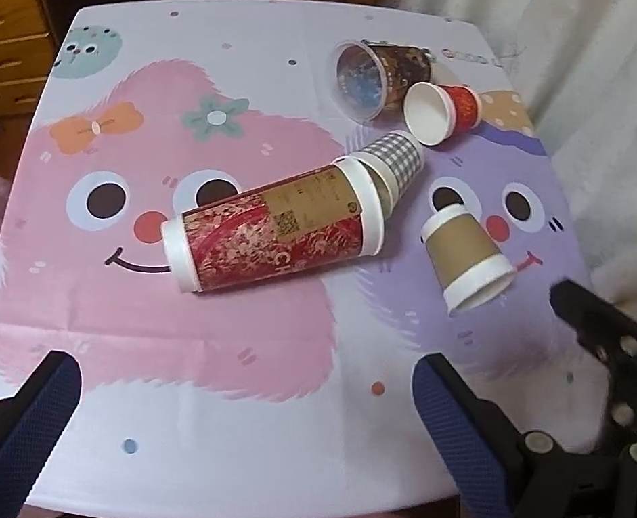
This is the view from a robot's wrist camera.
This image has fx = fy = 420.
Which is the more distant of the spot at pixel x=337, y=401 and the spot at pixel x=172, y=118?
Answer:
the spot at pixel x=172, y=118
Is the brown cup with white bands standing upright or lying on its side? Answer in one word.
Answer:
Lying
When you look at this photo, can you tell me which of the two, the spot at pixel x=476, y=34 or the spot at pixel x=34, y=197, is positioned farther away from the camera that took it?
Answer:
the spot at pixel x=476, y=34
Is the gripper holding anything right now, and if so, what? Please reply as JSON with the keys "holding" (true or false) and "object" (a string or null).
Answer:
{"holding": false, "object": null}
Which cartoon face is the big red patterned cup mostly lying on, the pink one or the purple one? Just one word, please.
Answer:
Pink
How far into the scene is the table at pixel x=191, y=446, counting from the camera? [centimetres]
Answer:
29.6 cm
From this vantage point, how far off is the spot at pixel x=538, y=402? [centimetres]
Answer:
36.8 cm
